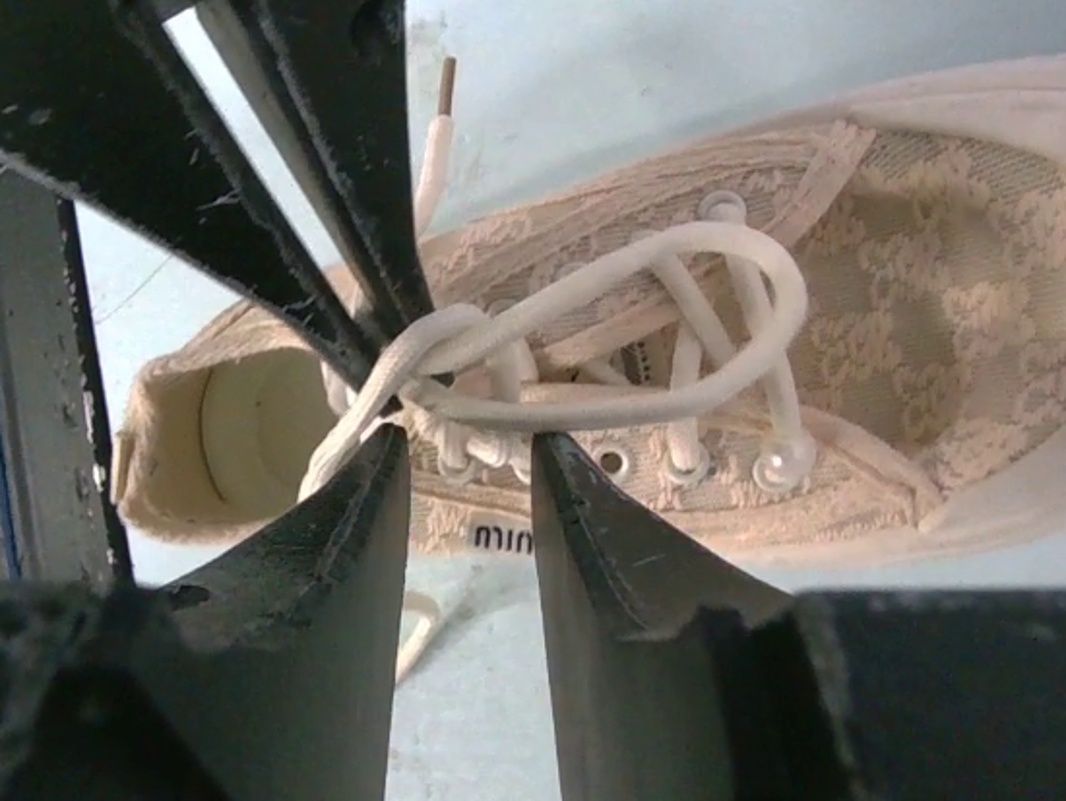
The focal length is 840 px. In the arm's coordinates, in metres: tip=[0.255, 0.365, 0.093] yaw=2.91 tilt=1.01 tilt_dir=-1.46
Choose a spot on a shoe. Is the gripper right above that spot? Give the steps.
Shoe: pixel (1003, 222)
Spot straight below the gripper: (495, 436)
Error right in the image ≈ 0.087 m
Error up in the image ≈ 0.037 m
Image right, in the arm's axes = (cos(yaw), sin(yaw)) = (cos(2.91), sin(2.91)) = (-0.973, 0.230)
Image up, in the arm's axes = (-sin(yaw), cos(yaw)) = (-0.230, -0.973)
Move = error right × image right + error up × image up = 0.087 × (-0.973, 0.230) + 0.037 × (-0.230, -0.973) = (-0.093, -0.016) m
New position = tip + move = (0.255, 0.365) + (-0.093, -0.016) = (0.162, 0.349) m
Distance to move = √((-0.093)² + (-0.016)²) = 0.094 m
Lined up (within 0.02 m)? 0.094 ≥ 0.02, so no
